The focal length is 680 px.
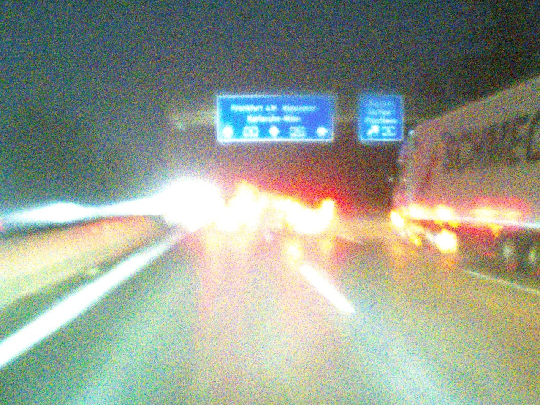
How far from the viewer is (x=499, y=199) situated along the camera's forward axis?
16.1 meters

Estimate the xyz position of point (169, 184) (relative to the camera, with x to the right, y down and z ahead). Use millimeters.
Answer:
(-7929, -1373, 53447)

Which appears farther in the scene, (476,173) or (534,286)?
(476,173)

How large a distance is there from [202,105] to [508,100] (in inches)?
1556

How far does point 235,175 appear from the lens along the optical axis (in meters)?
54.0

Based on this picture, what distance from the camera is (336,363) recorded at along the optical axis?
6.45 meters

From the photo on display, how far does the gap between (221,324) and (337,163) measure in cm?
4633

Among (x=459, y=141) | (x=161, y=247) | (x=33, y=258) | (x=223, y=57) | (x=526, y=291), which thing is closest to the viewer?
(x=33, y=258)

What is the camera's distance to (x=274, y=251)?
54230mm

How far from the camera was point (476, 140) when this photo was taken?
17773mm

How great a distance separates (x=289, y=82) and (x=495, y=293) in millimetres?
43255

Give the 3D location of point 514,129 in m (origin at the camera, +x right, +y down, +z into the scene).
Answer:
(5.47, -1.56, 15.45)

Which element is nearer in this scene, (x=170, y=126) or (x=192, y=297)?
(x=192, y=297)

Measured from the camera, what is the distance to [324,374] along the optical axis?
606 cm

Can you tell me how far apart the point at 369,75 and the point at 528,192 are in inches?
1603

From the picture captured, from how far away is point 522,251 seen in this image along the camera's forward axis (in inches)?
591

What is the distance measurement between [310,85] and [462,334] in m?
47.1

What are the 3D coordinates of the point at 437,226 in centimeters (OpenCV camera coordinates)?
(506, 67, 2076)

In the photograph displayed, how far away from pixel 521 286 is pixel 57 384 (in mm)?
9832

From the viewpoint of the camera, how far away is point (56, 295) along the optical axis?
1091 centimetres

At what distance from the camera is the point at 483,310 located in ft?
32.1

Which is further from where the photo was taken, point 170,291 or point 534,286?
point 534,286

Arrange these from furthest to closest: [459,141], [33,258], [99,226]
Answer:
1. [459,141]
2. [99,226]
3. [33,258]
